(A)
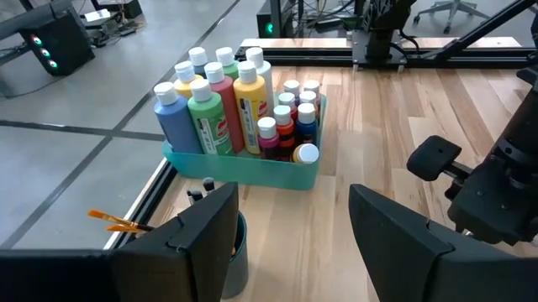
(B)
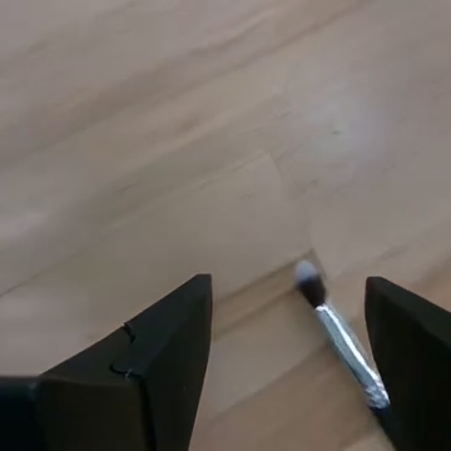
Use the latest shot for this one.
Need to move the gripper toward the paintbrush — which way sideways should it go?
right
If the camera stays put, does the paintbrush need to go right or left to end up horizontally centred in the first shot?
right
